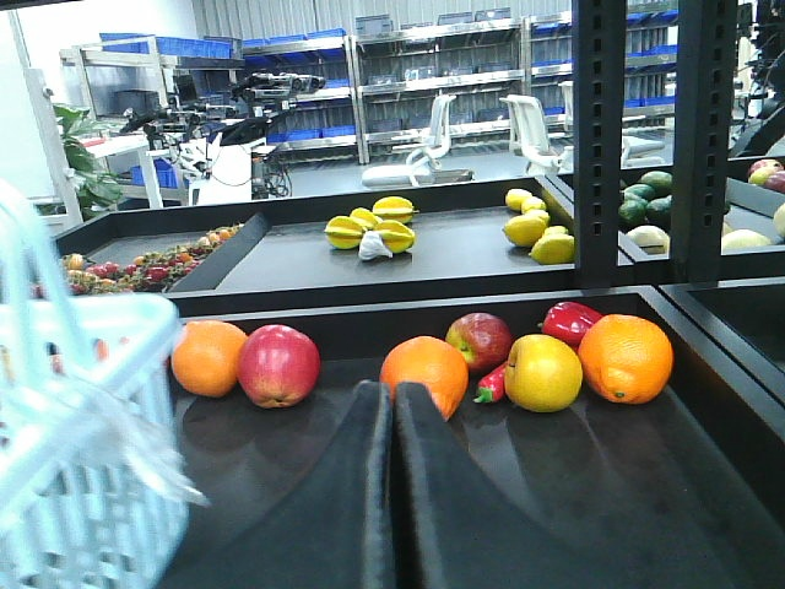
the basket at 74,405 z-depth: 0.306 m.
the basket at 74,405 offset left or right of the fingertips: Left: 0.159 m.
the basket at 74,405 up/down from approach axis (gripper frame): Down: 0.101 m.
